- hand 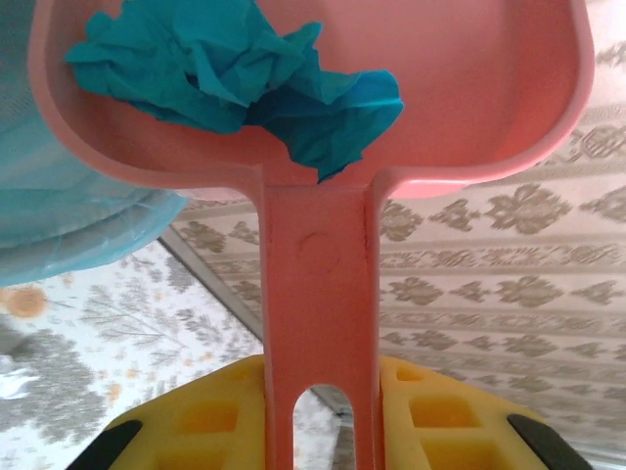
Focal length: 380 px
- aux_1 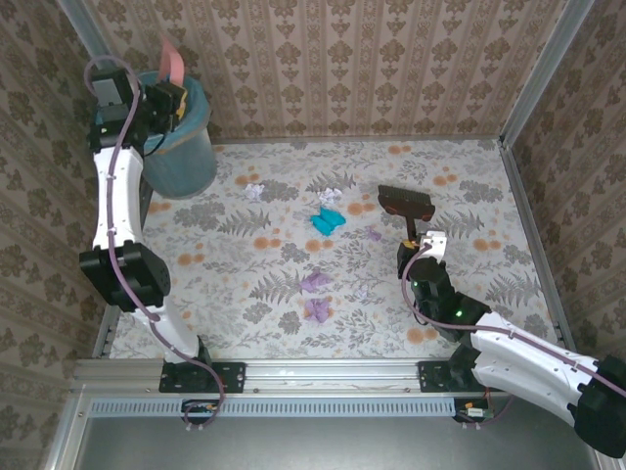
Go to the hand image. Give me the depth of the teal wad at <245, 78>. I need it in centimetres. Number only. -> 10.5
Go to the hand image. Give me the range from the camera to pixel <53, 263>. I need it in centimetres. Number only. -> 12.3
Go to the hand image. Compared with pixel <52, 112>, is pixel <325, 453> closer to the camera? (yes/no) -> No
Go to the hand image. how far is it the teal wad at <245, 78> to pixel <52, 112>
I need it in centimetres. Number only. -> 4.7
